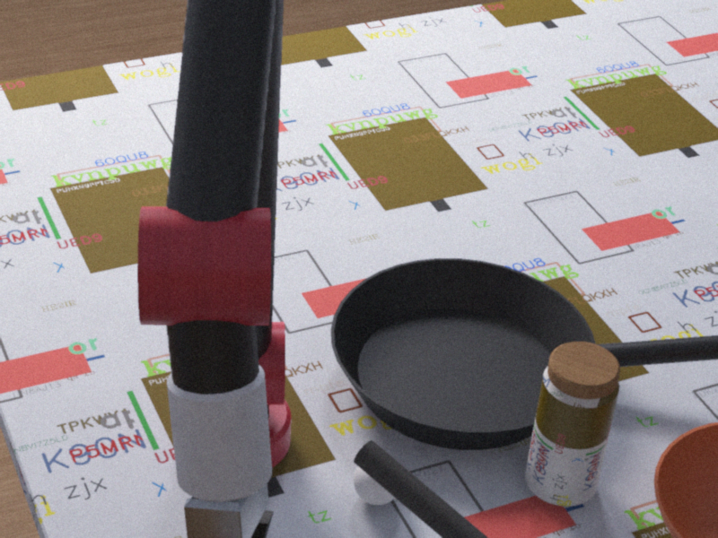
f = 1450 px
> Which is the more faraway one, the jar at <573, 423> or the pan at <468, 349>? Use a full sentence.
Ranking the jar at <573, 423> and the pan at <468, 349> by depth, the farther comes out as the pan.
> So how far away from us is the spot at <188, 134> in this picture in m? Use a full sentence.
In this image, the depth of the spot at <188, 134> is roughly 0.83 metres.
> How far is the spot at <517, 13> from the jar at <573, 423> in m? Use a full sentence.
The jar at <573, 423> lies at a distance from the spot at <517, 13> of about 0.89 metres.
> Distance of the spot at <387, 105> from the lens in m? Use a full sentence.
Along the camera's viewing axis, the spot at <387, 105> is 1.70 metres out.
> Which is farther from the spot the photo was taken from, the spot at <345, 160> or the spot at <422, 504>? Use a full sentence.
Measured from the camera, the farther of the spot at <345, 160> and the spot at <422, 504> is the spot at <345, 160>.
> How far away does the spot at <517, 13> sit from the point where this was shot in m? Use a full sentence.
Measured from the camera, the spot at <517, 13> is 1.91 metres away.
